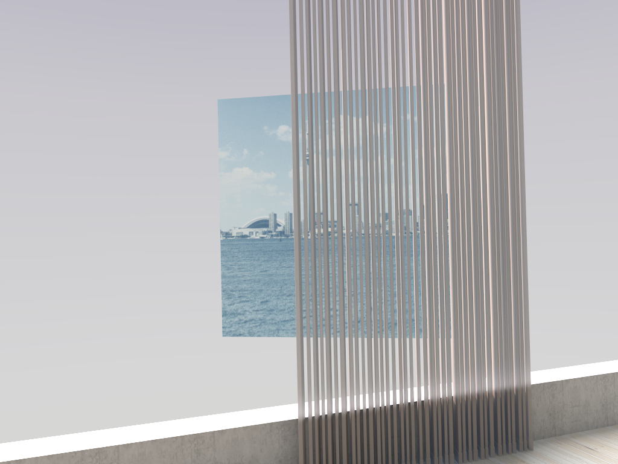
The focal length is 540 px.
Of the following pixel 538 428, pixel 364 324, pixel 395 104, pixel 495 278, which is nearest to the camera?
pixel 395 104

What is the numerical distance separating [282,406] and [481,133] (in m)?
1.45

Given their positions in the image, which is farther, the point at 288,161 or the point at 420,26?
the point at 288,161

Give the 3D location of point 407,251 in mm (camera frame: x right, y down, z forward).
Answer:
(404, 78, 2191)

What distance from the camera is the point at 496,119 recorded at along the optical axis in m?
2.36

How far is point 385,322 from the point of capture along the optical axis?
2.15 meters

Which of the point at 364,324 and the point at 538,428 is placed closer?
the point at 538,428

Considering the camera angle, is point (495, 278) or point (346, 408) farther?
point (495, 278)

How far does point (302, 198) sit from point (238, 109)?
685 centimetres

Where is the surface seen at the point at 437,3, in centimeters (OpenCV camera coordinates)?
(55, -97, 227)

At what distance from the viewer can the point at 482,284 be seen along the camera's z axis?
91.0 inches

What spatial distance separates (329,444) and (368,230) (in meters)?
0.84

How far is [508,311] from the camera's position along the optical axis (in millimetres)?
2371

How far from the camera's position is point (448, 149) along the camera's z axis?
7.57ft

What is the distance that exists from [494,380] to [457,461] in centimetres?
38

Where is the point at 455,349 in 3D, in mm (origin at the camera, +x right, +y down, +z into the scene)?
(620, 496, 2260)

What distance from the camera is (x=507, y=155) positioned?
7.97 feet

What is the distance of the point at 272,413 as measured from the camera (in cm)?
216

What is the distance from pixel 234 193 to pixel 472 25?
3121 centimetres

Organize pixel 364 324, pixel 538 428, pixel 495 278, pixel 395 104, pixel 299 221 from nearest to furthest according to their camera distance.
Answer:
pixel 299 221
pixel 395 104
pixel 495 278
pixel 538 428
pixel 364 324

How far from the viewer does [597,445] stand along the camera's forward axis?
242 centimetres

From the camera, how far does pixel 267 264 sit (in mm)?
32622

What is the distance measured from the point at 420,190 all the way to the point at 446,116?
0.37 meters
